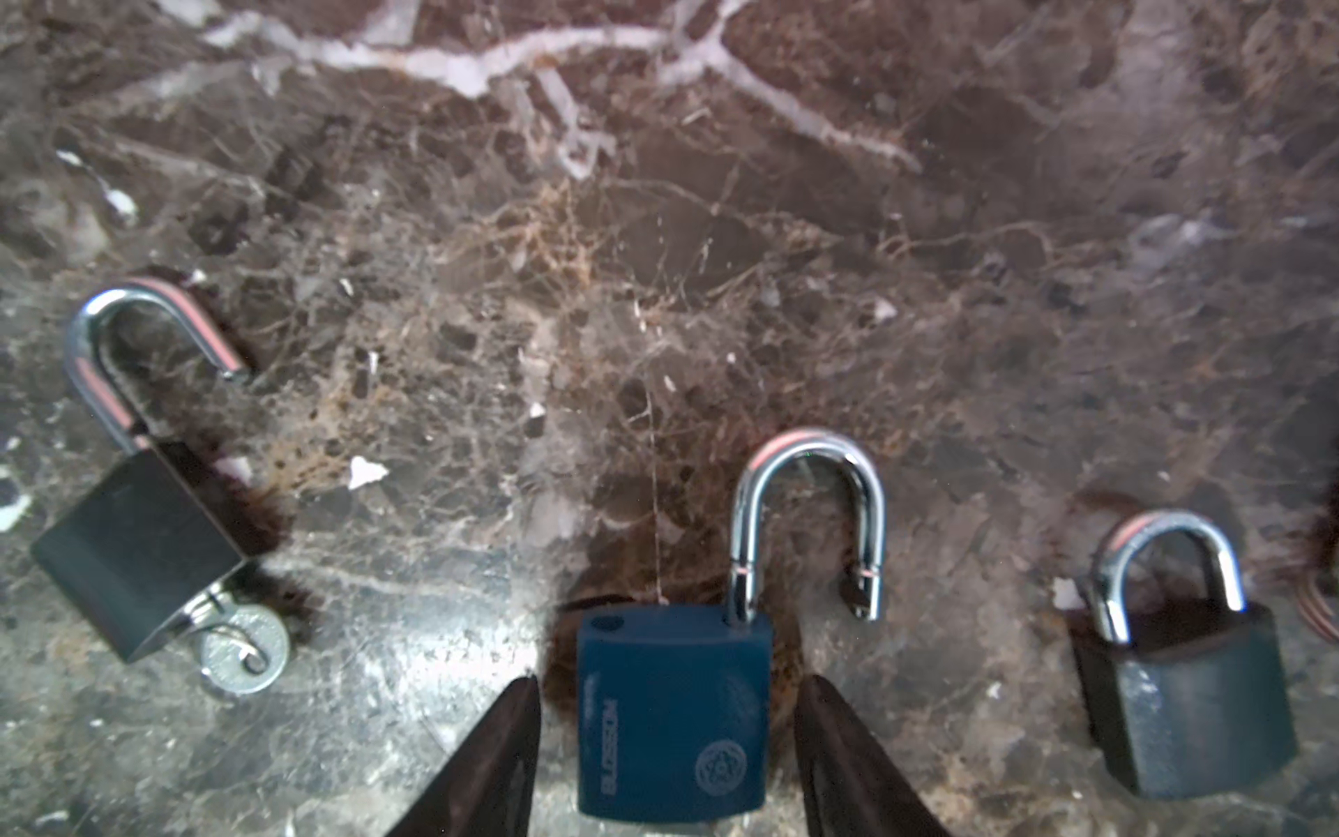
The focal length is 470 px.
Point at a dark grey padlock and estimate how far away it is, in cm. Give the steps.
Position in the image: (1183, 681)
Edges: (1149, 511), (1205, 794)
Apparent size = sqrt((1205 - 1149)**2 + (794 - 511)**2) = 288 px
Physical size ~ 5.1 cm
Distance = focal length * physical size / apparent size = 470 * 5.1 / 288 = 8.3 cm
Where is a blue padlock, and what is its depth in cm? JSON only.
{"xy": [676, 664], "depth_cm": 8.7}
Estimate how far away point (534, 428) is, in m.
0.098
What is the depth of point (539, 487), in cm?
9.9
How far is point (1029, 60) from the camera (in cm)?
9.0
